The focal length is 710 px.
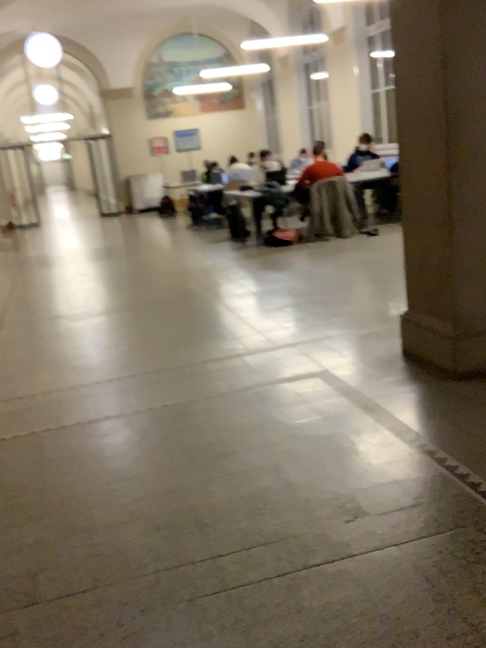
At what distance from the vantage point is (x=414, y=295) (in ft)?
13.7

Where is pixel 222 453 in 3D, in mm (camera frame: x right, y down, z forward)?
(-94, 607, 3288)

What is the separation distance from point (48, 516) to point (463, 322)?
2.36 meters

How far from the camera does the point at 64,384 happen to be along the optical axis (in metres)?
4.59

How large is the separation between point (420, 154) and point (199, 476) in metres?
2.05

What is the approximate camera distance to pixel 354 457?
3080 mm

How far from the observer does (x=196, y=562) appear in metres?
2.42

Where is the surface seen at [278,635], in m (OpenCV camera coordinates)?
(0.10, 0.90, 2.02)

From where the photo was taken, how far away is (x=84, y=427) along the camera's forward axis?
12.6ft

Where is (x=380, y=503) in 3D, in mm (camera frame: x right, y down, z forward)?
(524, 681, 2672)

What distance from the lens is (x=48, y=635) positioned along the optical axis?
214cm

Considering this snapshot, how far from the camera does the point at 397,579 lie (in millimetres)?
2208

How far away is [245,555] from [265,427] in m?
1.14

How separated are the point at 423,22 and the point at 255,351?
7.34 ft

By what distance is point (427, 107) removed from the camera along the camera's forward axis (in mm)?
3661

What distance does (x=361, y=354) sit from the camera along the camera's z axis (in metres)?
4.42
